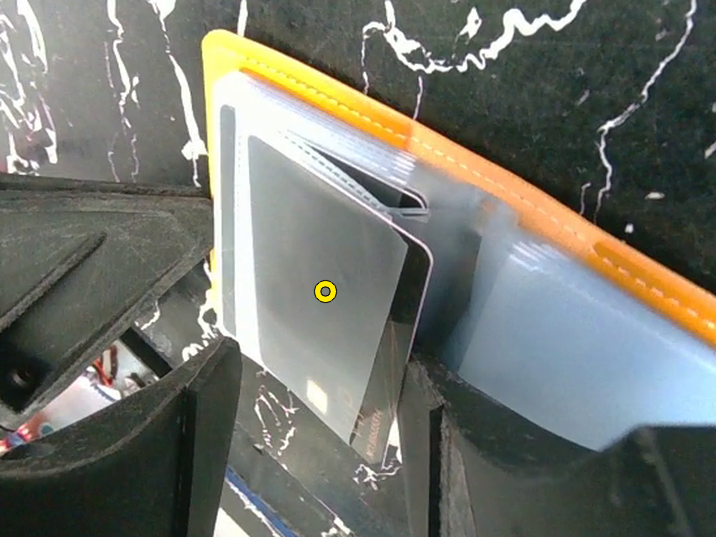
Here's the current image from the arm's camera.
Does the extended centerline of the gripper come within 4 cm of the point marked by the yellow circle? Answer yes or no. Yes.
